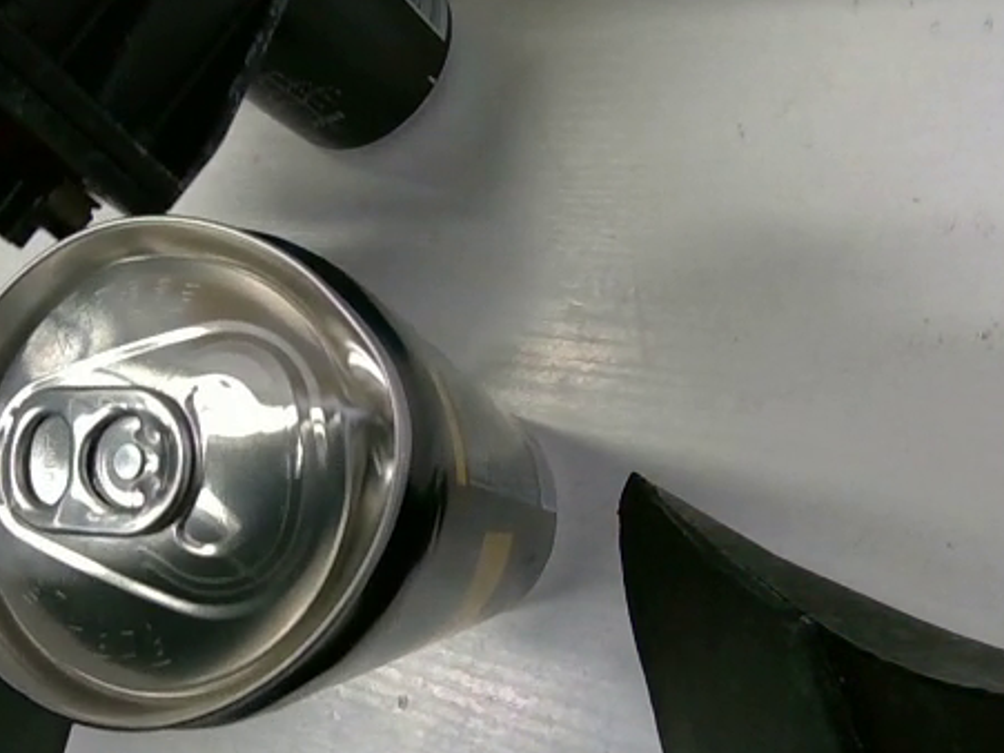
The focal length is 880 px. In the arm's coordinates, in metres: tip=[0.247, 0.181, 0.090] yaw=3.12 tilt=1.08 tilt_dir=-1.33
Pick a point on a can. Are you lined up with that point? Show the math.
Can: pixel (217, 493)
Spot straight below the gripper: (365, 502)
Gap right in the picture ≈ 0.015 m, after correcting for the viewing angle (in raw pixels, the point is left of the landing spot)
Gap up in the picture ≈ -0.001 m
Picture right, in the arm's axes = (cos(yaw), sin(yaw)) = (cos(3.12), sin(3.12)) = (-1.000, 0.022)
Picture up, in the arm's axes = (-sin(yaw), cos(yaw)) = (-0.022, -1.000)
Move = gap right * picture right + gap up * picture up = 0.015 * (-1.000, 0.022) + (-0.001) * (-0.022, -1.000) = (-0.015, 0.001) m
Goal = tip + move = (0.247, 0.181) + (-0.015, 0.001) = (0.232, 0.182) m
Distance to move = sqrt((-0.015)^2 + 0.001^2) = 0.015 m
Lined up (within 0.02 m)? 0.015 < 0.02, so yes
